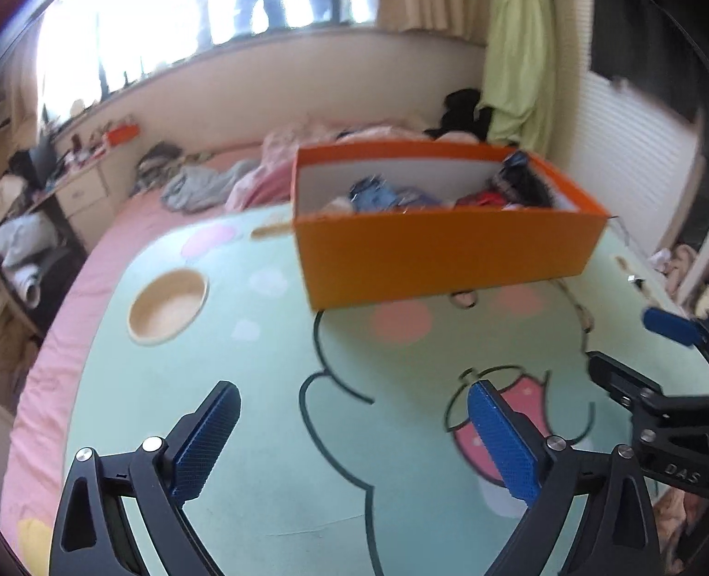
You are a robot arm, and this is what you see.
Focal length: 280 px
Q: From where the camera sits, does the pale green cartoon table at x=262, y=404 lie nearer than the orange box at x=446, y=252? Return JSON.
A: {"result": true}
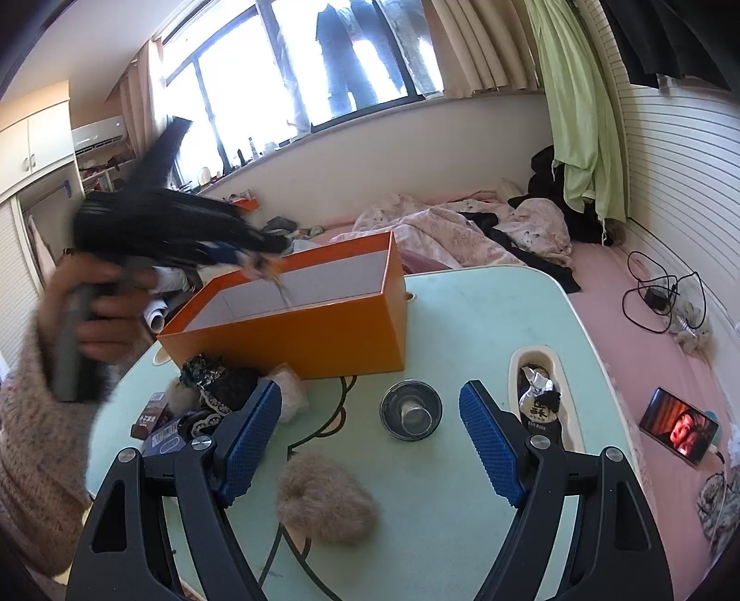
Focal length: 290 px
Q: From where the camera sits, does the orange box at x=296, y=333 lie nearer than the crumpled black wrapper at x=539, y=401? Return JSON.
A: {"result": false}
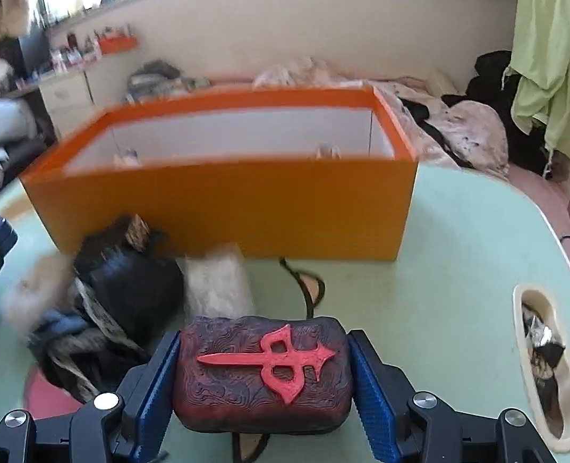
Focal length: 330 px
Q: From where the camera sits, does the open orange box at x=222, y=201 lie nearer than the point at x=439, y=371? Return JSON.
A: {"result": false}
